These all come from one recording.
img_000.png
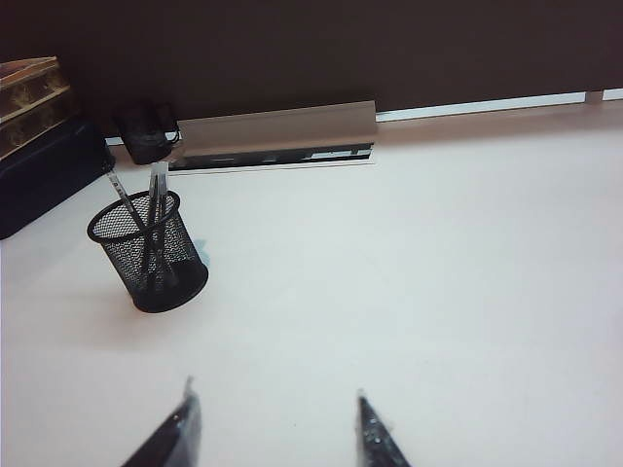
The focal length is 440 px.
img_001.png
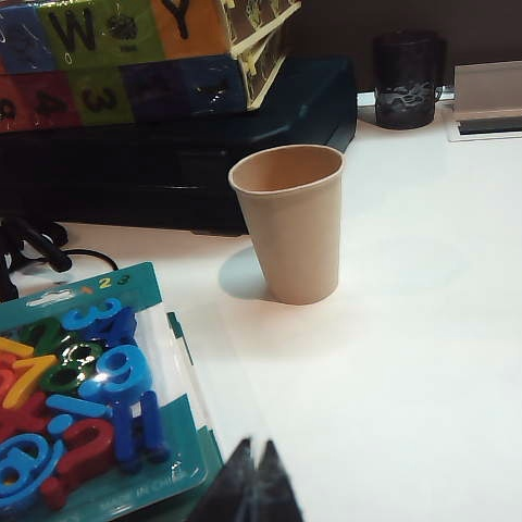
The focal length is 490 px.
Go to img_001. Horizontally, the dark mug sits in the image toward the right.
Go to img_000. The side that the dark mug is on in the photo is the left.
